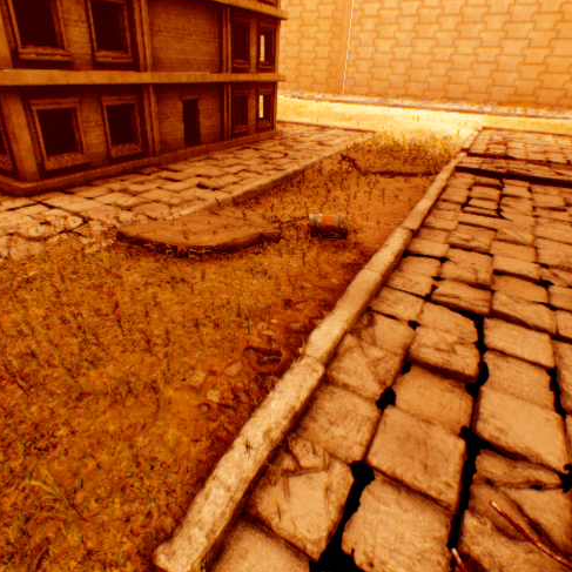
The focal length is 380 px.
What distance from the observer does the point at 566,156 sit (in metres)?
17.9

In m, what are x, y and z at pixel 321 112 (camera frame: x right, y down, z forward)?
(2.86, -14.41, 29.99)

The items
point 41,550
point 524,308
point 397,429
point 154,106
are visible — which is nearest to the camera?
point 41,550

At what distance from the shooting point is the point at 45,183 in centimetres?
1104

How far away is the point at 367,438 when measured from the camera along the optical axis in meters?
3.89

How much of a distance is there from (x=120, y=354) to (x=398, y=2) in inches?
1792

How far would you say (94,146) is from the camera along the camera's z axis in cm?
1247

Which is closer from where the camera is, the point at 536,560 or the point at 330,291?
the point at 536,560

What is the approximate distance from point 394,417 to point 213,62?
1732 cm

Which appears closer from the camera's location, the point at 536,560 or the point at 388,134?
the point at 536,560

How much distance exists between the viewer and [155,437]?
137 inches

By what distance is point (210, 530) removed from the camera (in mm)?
2951

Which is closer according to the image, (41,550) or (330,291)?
(41,550)

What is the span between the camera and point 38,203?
1045 cm

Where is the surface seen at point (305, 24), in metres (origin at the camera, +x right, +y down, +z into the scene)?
(2.27, -30.32, 41.02)

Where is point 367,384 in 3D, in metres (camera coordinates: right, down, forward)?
(0.91, 1.11, 4.46)

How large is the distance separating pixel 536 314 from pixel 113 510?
6.02 metres

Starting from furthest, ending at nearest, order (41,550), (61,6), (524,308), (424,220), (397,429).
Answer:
(61,6), (424,220), (524,308), (397,429), (41,550)

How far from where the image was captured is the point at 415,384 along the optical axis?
15.1ft

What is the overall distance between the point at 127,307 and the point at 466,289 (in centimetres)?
544

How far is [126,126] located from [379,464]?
51.3 ft

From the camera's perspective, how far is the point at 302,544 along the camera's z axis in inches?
119

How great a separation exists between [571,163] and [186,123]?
60.1 feet
